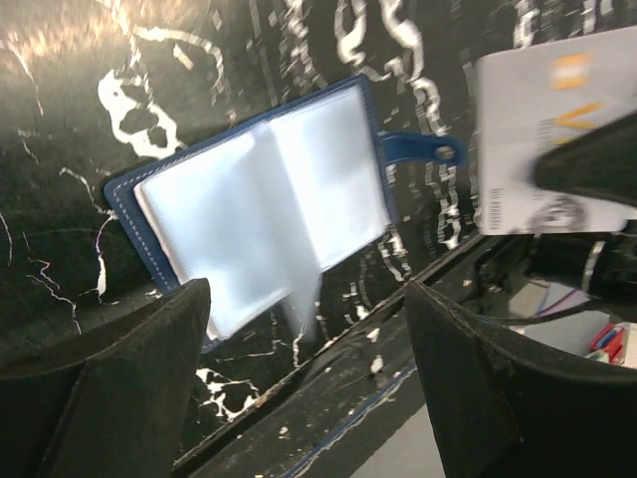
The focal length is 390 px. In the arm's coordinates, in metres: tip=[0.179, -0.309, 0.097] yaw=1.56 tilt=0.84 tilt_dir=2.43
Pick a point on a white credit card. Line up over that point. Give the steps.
White credit card: at (551, 129)
Where the gripper would land: (229, 247)
Error right in the image ≈ 0.074 m
Error up in the image ≈ 0.060 m
Image right, in the arm's axes = (cos(yaw), sin(yaw)) = (cos(1.56), sin(1.56)) = (0.011, 1.000)
Image up, in the arm's axes = (-sin(yaw), cos(yaw)) = (-1.000, 0.011)
Move = error right × image right + error up × image up = 0.074 × (0.011, 1.000) + 0.060 × (-1.000, 0.011) = (-0.059, 0.075) m
Goal = tip + move = (0.179, -0.309) + (-0.059, 0.075) = (0.120, -0.234) m
Length of the move = √((-0.059)² + 0.075²) = 0.095 m
Lined up before moving (within 0.02 m)? 0.095 ≥ 0.02, so no
